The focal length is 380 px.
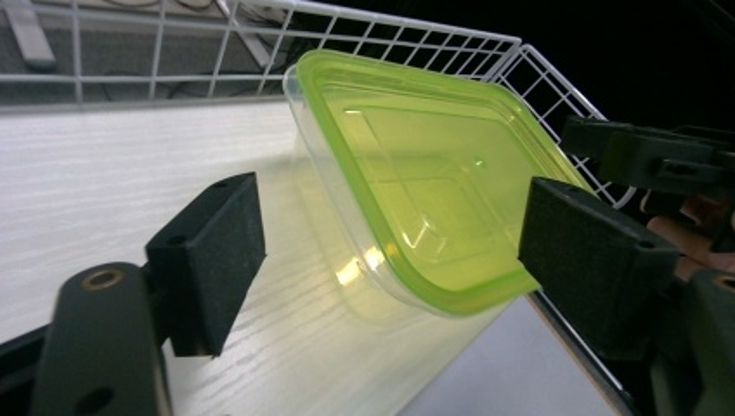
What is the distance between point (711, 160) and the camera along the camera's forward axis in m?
0.185

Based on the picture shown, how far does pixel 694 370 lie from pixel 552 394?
0.463 metres

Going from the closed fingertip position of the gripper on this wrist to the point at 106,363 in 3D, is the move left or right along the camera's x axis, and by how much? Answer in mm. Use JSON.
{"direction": "left", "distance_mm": 40}

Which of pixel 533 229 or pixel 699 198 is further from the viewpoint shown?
pixel 699 198

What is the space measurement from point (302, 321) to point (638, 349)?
0.262m

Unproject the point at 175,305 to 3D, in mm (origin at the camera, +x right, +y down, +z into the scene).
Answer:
(-38, 19, 74)

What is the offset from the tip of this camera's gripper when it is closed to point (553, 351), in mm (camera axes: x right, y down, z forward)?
(244, 196, 393)

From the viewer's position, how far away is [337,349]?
0.309 metres

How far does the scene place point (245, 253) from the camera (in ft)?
0.323

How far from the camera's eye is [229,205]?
3.50 inches

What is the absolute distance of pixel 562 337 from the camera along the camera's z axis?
52.7 cm

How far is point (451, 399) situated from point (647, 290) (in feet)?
1.155

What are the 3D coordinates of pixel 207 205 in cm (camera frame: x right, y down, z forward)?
(-3.7, -0.1, 8.7)

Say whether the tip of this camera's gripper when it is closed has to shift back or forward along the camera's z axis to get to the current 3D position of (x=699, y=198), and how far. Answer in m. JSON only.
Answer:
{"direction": "forward", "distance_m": 0.102}

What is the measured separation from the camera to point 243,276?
97 mm

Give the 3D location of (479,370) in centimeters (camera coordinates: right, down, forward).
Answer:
(12.4, 18.0, 41.6)

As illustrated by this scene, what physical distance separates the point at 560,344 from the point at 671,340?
51.7cm

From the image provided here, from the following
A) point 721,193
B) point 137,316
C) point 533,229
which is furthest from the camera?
point 721,193

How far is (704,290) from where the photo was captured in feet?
0.214

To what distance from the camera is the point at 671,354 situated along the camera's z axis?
0.071 metres

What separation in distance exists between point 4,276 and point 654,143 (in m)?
0.378

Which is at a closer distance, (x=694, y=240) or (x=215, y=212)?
(x=215, y=212)

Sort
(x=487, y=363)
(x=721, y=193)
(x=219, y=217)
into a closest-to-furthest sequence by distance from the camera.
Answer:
1. (x=219, y=217)
2. (x=721, y=193)
3. (x=487, y=363)

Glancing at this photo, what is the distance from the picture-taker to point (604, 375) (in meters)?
0.522

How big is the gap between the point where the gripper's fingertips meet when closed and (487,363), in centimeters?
39.3

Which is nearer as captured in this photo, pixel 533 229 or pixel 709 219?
pixel 533 229
